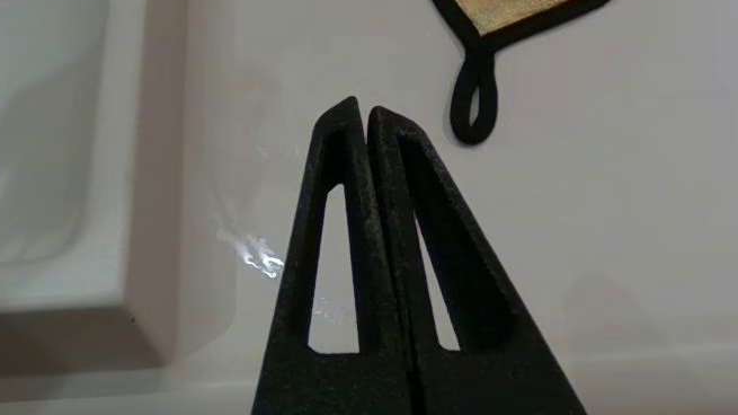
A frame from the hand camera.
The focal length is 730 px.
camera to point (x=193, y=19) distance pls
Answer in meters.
0.330
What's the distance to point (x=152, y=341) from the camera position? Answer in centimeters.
23.9
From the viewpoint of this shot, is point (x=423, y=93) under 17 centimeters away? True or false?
False
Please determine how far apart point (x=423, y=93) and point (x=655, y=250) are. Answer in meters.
0.113
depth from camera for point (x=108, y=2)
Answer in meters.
0.261
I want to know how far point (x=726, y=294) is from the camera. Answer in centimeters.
28.0
